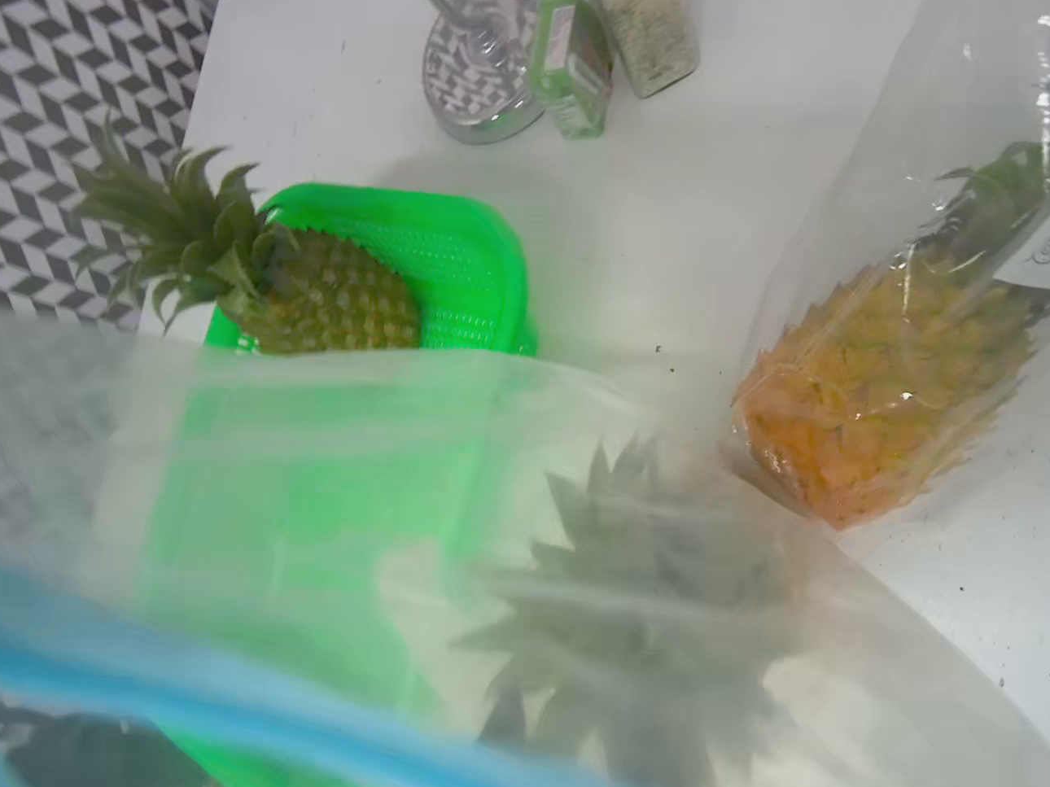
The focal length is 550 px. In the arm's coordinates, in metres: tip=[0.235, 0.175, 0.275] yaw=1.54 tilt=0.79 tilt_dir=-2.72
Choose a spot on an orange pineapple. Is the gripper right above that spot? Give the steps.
Orange pineapple: at (901, 366)
Spot straight below the gripper: (715, 593)
Offset right in the image ≈ 0.089 m
Offset up in the image ≈ 0.094 m
Image right, in the arm's axes = (cos(yaw), sin(yaw)) = (cos(1.54), sin(1.54)) = (0.031, 1.000)
Image up, in the arm's axes = (-sin(yaw), cos(yaw)) = (-1.000, 0.031)
Move = offset right · image right + offset up · image up = 0.089 · (0.031, 1.000) + 0.094 · (-1.000, 0.031) = (-0.091, 0.092) m
Target = tip + move = (0.235, 0.175) + (-0.091, 0.092) = (0.144, 0.267) m
Length of the move = √((-0.091)² + 0.092²) = 0.129 m
Lined up (within 0.02 m)? 0.129 ≥ 0.02, so no
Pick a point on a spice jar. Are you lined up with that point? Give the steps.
Spice jar: at (642, 20)
Spot straight below the gripper: (715, 593)
Offset right in the image ≈ -0.016 m
Offset up in the image ≈ 0.334 m
Image right, in the arm's axes = (cos(yaw), sin(yaw)) = (cos(1.54), sin(1.54)) = (0.031, 1.000)
Image up, in the arm's axes = (-sin(yaw), cos(yaw)) = (-1.000, 0.031)
Move = offset right · image right + offset up · image up = -0.016 · (0.031, 1.000) + 0.334 · (-1.000, 0.031) = (-0.334, -0.006) m
Target = tip + move = (0.235, 0.175) + (-0.334, -0.006) = (-0.099, 0.169) m
Length of the move = √((-0.334)² + (-0.006)²) = 0.334 m
Lined up (within 0.02 m)? 0.334 ≥ 0.02, so no
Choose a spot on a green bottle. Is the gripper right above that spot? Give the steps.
Green bottle: at (575, 54)
Spot straight below the gripper: (715, 593)
Offset right in the image ≈ -0.060 m
Offset up in the image ≈ 0.322 m
Image right, in the arm's axes = (cos(yaw), sin(yaw)) = (cos(1.54), sin(1.54)) = (0.031, 1.000)
Image up, in the arm's axes = (-sin(yaw), cos(yaw)) = (-1.000, 0.031)
Move = offset right · image right + offset up · image up = -0.060 · (0.031, 1.000) + 0.322 · (-1.000, 0.031) = (-0.324, -0.050) m
Target = tip + move = (0.235, 0.175) + (-0.324, -0.050) = (-0.089, 0.125) m
Length of the move = √((-0.324)² + (-0.050)²) = 0.328 m
Lined up (within 0.02 m)? 0.328 ≥ 0.02, so no
